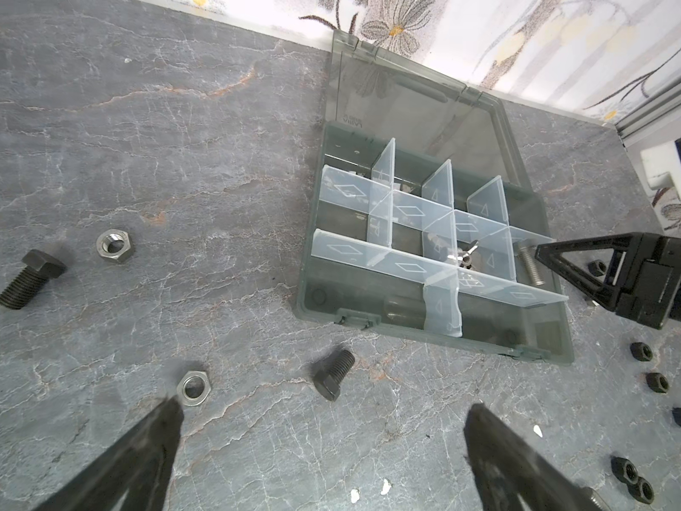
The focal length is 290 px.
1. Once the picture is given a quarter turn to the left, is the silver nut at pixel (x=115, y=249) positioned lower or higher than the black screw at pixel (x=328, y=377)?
lower
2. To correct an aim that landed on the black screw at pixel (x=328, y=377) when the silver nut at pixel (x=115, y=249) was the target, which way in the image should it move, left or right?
left
